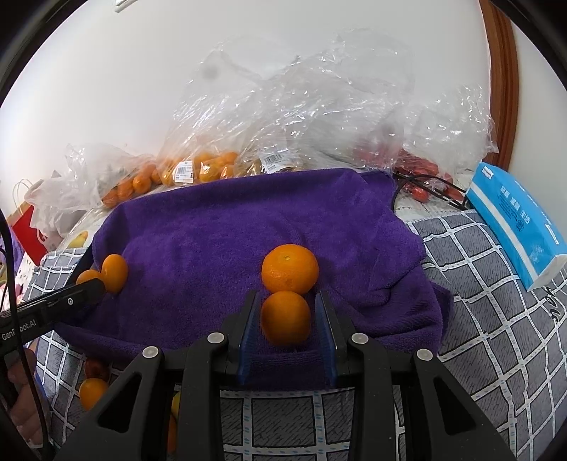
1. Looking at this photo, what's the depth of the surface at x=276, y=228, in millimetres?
Close to 217 millimetres.
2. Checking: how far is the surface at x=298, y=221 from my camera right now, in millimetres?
Roughly 221 millimetres from the viewpoint.
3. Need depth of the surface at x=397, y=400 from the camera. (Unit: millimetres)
Roughly 91 millimetres.
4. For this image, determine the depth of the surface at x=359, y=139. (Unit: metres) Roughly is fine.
Close to 0.24 metres.
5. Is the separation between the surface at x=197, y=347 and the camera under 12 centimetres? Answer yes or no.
yes
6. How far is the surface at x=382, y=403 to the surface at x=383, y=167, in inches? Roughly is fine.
My estimate is 11 inches.
